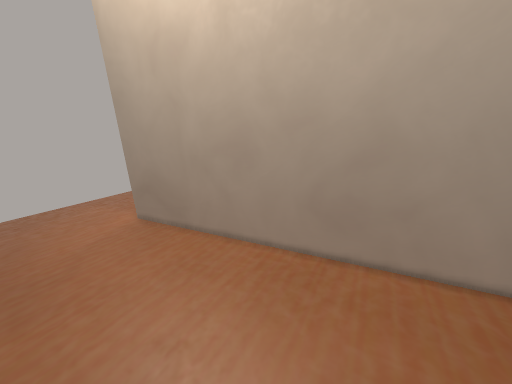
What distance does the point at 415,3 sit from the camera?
1.882 ft

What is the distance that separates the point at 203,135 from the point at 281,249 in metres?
0.679

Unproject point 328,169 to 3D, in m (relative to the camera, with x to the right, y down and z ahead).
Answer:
(0.277, -0.086, 0.792)

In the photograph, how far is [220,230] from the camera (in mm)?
1147

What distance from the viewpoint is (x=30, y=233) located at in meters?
1.359

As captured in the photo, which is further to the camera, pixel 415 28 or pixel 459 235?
pixel 459 235

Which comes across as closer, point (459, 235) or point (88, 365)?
point (88, 365)

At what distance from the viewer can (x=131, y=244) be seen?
3.675 feet

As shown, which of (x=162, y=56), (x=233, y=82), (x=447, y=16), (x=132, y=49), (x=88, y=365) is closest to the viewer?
(x=88, y=365)

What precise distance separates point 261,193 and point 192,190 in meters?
0.442

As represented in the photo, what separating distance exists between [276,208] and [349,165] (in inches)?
13.99

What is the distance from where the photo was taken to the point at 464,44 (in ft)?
1.800

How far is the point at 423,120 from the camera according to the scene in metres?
0.625

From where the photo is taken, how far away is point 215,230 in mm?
1166

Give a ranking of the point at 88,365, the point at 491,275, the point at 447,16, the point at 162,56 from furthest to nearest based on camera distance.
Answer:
the point at 162,56, the point at 491,275, the point at 447,16, the point at 88,365

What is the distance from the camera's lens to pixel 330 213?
0.830 metres

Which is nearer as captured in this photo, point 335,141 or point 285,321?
point 285,321

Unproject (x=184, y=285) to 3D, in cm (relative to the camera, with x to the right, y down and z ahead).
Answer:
(-26.6, 34.8, 77.1)

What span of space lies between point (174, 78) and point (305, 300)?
1.145 meters

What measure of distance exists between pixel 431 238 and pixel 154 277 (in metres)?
1.017

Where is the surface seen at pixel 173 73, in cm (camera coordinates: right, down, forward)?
(-41.3, -59.4, 103.7)

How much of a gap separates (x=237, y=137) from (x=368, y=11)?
2.003 ft

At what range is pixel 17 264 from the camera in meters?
0.988
